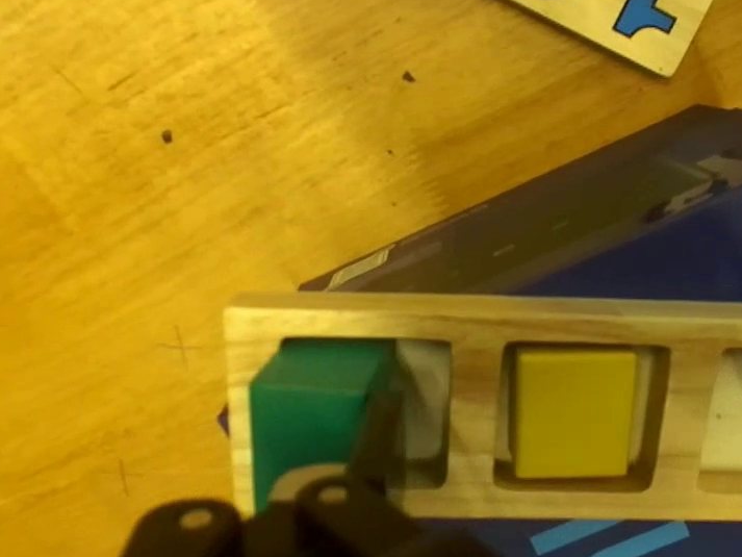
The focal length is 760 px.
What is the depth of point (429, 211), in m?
0.296
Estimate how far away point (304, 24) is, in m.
0.272
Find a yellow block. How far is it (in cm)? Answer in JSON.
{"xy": [574, 384], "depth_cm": 17.0}
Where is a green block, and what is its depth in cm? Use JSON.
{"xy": [315, 381], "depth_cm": 15.2}
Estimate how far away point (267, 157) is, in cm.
28.7
